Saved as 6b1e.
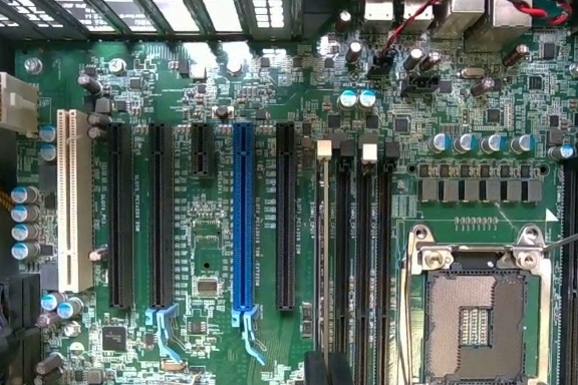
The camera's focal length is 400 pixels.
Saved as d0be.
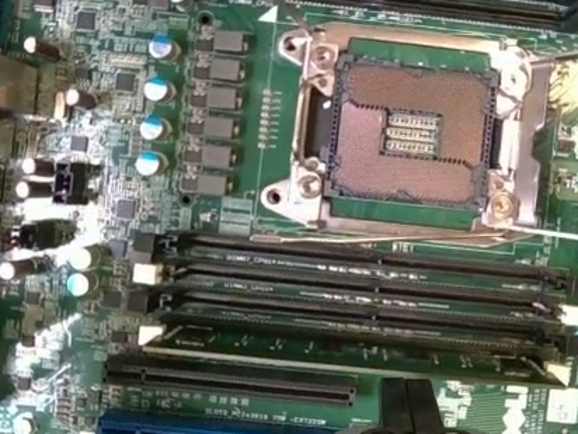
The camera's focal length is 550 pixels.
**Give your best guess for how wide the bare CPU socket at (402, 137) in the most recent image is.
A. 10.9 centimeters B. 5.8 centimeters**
B.

